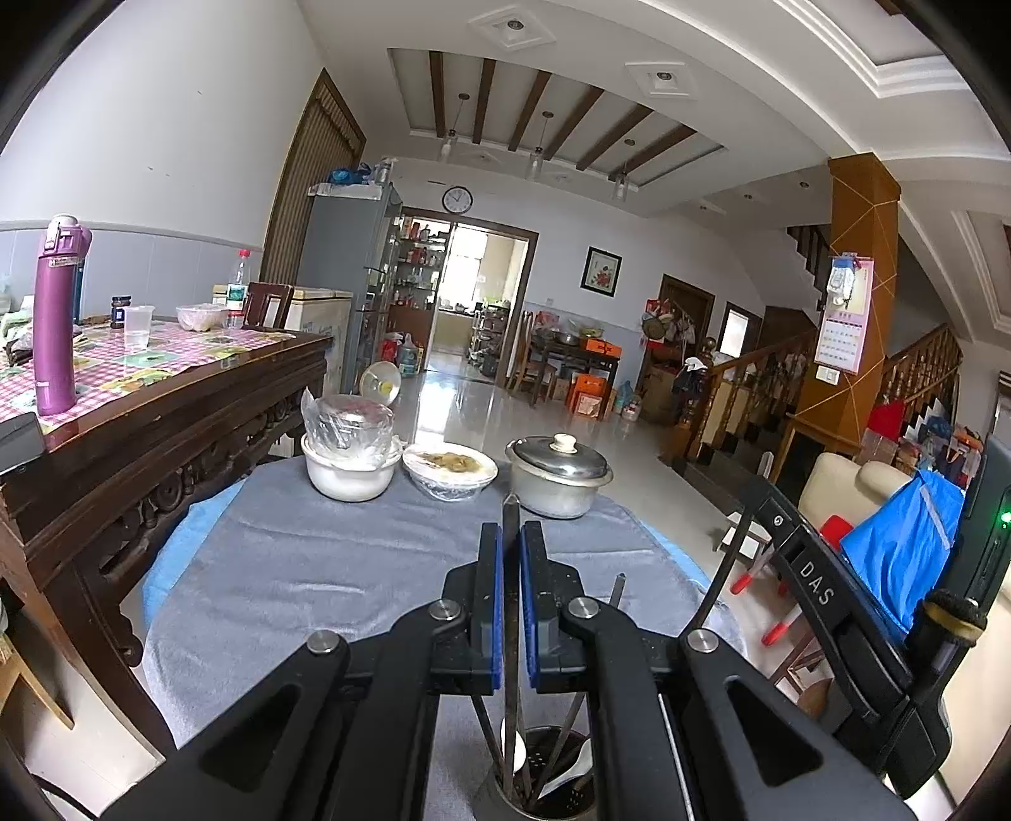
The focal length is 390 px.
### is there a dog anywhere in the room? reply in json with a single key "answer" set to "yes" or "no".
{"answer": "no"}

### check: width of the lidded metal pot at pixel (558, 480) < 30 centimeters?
Yes.

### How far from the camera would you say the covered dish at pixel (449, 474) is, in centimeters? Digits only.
75.7

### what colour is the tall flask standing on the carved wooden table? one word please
purple

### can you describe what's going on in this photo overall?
a black gripper is holding a thin utensil above a metal holder, in front of a round table with a grey cloth and some dishes on it. behind it is a big open room with a shiny floor, a wooden staircase and a doorway with shelves just inside. on the left there's a carved dark wood table with a checked cover, a bottle and a few other things on top.

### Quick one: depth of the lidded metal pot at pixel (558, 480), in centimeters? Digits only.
68.2

